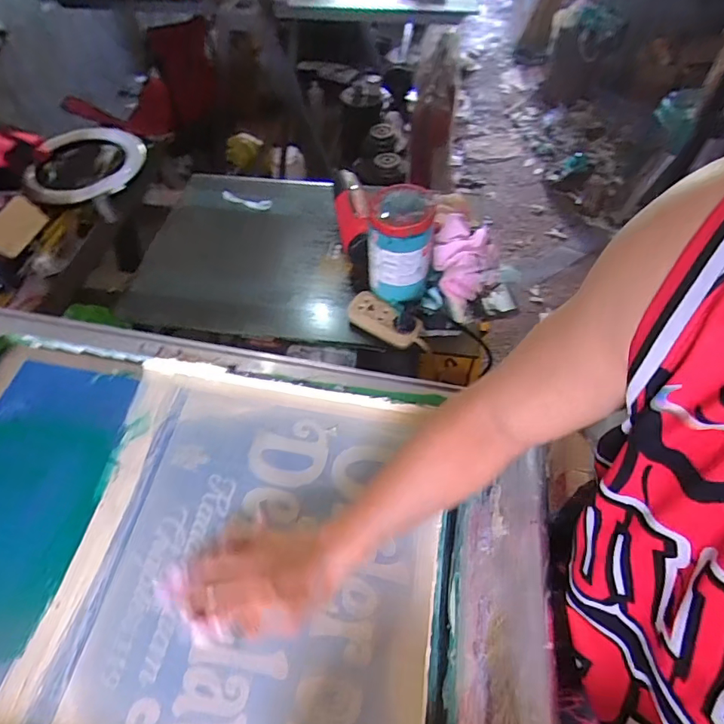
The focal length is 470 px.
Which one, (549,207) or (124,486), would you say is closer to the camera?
(124,486)

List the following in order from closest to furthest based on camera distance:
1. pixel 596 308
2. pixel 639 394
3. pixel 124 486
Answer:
pixel 639 394 < pixel 596 308 < pixel 124 486

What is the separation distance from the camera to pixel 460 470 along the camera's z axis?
0.45m

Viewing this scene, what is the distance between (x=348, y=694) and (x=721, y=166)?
1.728ft

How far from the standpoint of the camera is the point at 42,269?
0.79 metres

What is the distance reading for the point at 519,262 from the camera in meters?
2.18

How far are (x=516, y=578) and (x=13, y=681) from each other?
50.5 cm

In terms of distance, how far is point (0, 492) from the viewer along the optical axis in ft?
1.89

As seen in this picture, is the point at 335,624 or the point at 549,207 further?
the point at 549,207

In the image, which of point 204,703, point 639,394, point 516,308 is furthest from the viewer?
point 516,308

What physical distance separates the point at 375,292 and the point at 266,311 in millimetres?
194

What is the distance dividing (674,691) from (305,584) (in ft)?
1.02

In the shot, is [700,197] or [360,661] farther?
[360,661]

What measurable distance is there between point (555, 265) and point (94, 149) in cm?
187.5

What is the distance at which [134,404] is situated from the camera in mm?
638

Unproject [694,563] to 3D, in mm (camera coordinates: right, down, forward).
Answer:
(199, 121, 282)

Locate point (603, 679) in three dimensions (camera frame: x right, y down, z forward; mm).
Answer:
(209, 275, 409)

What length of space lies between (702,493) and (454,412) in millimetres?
211

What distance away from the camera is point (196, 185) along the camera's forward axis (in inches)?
38.80

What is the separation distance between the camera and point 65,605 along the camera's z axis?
50.3 centimetres

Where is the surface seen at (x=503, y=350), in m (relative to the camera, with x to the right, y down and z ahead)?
(0.550, -0.045, 1.837)

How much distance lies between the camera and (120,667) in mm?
473

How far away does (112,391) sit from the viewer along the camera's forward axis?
25.49 inches
